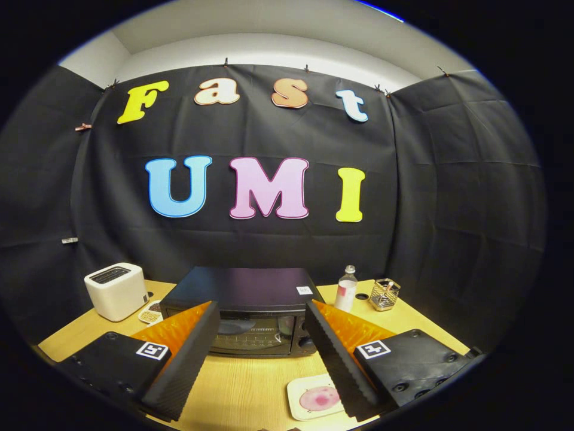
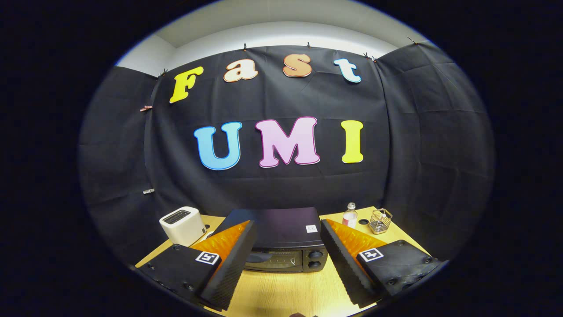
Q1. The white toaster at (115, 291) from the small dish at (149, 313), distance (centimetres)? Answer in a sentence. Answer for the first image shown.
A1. The small dish at (149, 313) lies at a distance from the white toaster at (115, 291) of about 14.3 cm.

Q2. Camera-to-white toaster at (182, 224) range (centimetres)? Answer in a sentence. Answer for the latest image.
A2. The camera is separated from the white toaster at (182, 224) by 44.6 cm.

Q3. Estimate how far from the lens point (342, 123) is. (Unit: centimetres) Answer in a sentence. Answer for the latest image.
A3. The range from the camera to point (342, 123) is 84.9 cm.

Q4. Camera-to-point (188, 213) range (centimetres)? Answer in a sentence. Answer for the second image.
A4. The camera sees point (188, 213) at a depth of 51.2 cm.

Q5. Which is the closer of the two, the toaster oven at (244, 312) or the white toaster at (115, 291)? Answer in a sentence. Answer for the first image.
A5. Comparing how far the toaster oven at (244, 312) and the white toaster at (115, 291) are from the camera, the nearer is the toaster oven.

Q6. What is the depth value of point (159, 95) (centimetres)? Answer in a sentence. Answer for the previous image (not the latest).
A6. From the lens, point (159, 95) is about 68.8 cm away.

